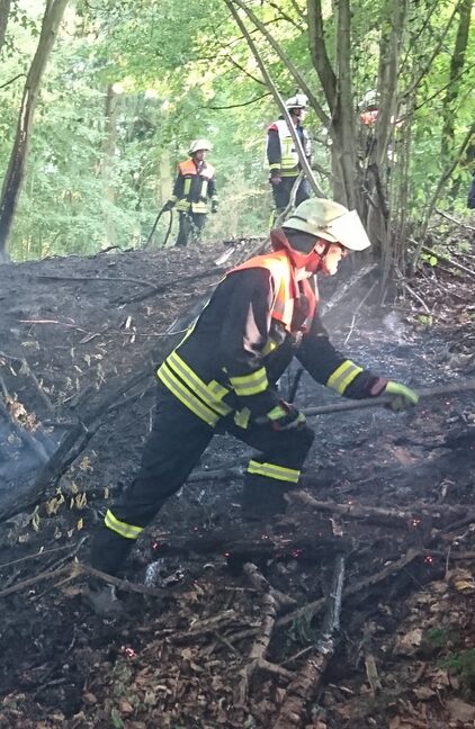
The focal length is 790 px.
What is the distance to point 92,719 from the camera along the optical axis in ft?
11.0

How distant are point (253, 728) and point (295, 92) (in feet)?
24.2

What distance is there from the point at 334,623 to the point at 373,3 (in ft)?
16.9

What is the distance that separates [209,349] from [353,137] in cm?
356

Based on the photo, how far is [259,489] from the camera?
14.4 feet

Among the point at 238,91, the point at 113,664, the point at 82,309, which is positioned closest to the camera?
the point at 113,664

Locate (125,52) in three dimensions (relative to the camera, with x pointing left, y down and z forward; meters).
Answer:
(1.50, -4.19, 10.57)

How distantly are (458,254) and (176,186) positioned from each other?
567 cm

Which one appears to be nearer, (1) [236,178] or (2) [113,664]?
(2) [113,664]

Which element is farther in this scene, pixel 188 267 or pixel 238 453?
pixel 188 267

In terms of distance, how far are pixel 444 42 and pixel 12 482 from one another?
521 centimetres

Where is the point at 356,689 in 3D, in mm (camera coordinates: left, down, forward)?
(-465, 1272, 3086)

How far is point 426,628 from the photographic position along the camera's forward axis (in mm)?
3240

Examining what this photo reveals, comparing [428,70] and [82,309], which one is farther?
[82,309]

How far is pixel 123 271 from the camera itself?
29.7 ft

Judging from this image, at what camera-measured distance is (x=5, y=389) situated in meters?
6.36

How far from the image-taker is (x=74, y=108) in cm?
1745

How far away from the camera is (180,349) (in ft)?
13.2

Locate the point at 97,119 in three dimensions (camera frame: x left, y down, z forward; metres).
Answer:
(3.29, -5.75, 18.50)

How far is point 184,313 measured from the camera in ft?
23.4

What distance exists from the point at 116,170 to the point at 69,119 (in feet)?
25.6

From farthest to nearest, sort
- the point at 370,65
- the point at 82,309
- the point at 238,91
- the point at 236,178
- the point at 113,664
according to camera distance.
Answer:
1. the point at 236,178
2. the point at 238,91
3. the point at 82,309
4. the point at 370,65
5. the point at 113,664

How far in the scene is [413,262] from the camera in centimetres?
740
